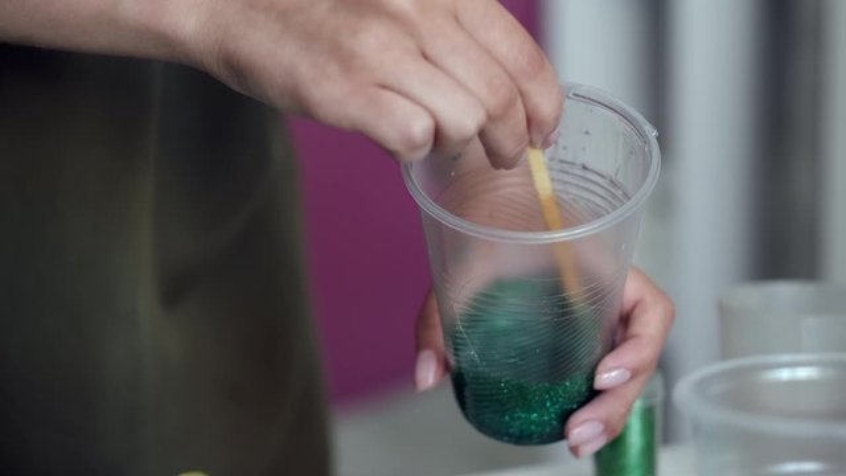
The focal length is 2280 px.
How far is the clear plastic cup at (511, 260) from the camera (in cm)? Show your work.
Opposite edges: (565, 86), (565, 423)
Actual size: about 9.8 cm
Apparent size = 423 - 86 = 337 px
Depth = focal length * actual size / apparent size = 2280 * 9.8 / 337 = 66.3 cm
